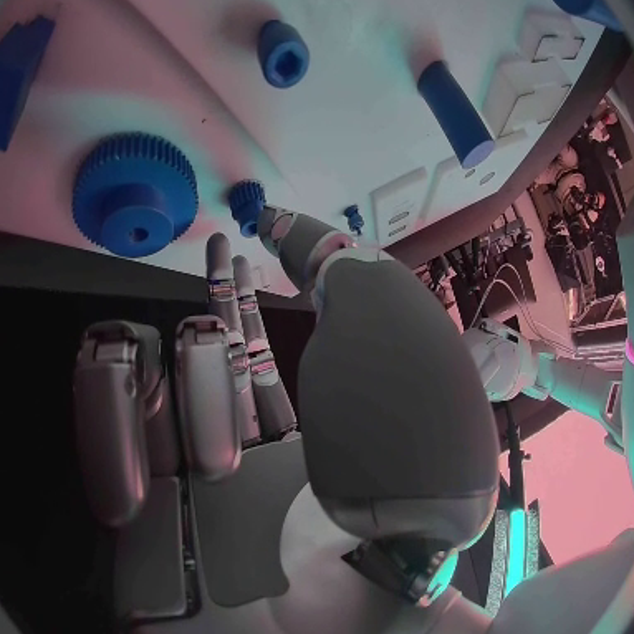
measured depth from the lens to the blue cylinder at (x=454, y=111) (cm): 6.7
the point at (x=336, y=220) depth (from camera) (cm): 20.6
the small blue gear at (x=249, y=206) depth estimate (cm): 11.7
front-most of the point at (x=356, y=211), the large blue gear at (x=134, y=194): large blue gear at (x=134, y=194)
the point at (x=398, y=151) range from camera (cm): 13.8
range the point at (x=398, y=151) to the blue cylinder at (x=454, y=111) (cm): 7.6
